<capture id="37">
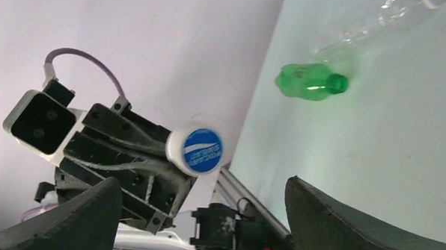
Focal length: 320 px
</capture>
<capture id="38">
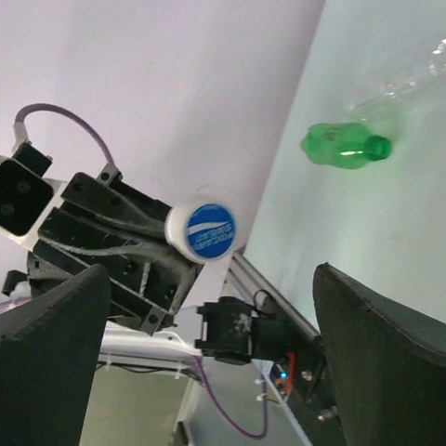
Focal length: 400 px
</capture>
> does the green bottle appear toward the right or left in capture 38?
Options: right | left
right
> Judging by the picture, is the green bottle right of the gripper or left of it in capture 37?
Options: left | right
right
